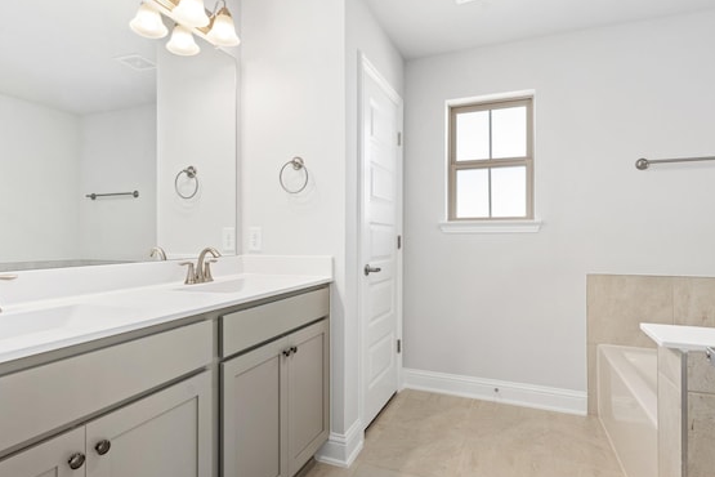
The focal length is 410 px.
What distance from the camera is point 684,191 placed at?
2.44m

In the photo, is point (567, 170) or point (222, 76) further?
point (567, 170)

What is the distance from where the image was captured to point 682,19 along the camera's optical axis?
2454mm

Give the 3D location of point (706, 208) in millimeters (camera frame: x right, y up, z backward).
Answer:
(2002, 173, -2404)

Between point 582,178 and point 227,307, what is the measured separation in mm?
2328

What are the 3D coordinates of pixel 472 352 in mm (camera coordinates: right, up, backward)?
(795, -794, -2870)

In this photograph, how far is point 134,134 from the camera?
169 cm

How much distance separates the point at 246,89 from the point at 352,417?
1830mm

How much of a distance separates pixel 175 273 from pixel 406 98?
2051 millimetres

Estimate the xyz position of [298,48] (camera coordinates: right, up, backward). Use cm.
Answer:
(-31, 97, -210)

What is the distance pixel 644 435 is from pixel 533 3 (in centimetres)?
222

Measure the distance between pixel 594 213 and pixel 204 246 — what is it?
2.33m

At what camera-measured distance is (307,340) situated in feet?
5.94

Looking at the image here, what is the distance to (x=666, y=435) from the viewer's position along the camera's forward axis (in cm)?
136

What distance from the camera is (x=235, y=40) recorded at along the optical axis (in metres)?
1.99

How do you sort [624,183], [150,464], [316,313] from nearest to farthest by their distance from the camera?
1. [150,464]
2. [316,313]
3. [624,183]

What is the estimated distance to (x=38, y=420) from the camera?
81 cm

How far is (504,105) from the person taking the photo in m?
2.88

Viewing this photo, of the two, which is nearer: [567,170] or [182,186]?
[182,186]

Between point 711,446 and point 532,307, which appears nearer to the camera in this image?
point 711,446

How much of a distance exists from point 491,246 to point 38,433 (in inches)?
101

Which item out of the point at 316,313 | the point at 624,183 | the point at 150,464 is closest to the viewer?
the point at 150,464

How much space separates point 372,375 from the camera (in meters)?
2.43
